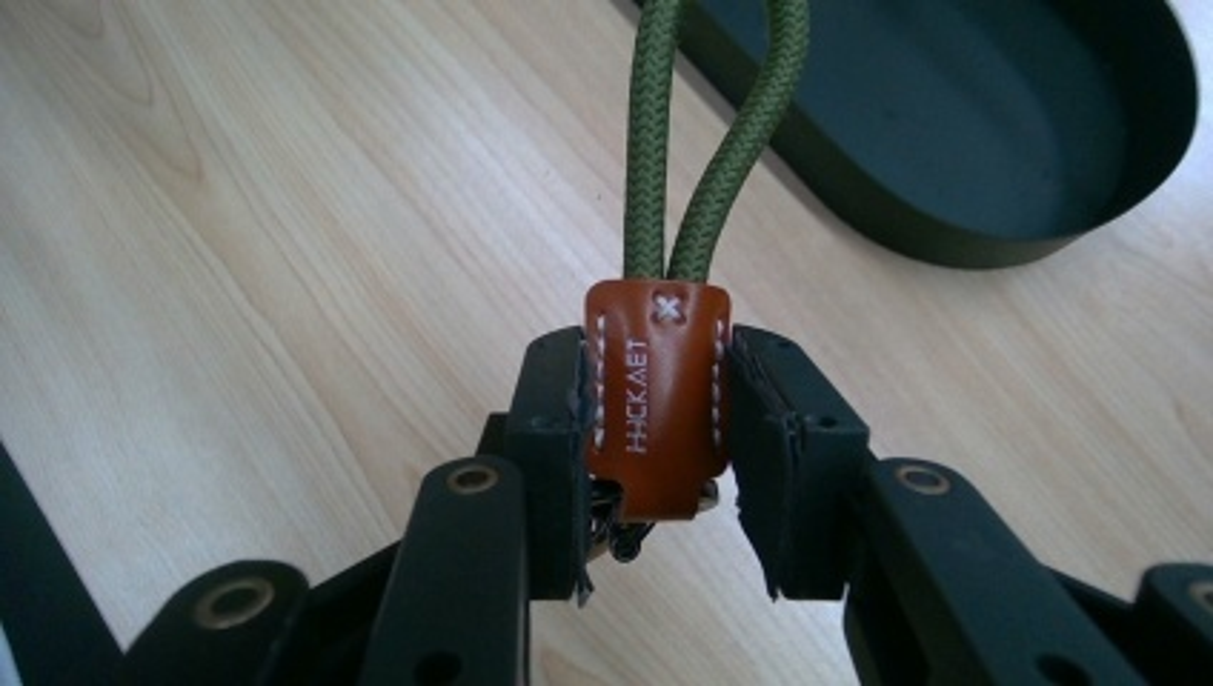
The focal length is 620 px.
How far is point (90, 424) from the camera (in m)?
0.209
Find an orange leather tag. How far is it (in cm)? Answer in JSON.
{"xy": [653, 321], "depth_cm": 9.7}
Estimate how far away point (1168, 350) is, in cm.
23.5
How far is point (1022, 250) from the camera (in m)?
0.220
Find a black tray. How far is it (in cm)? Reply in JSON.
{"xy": [991, 121], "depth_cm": 25.6}
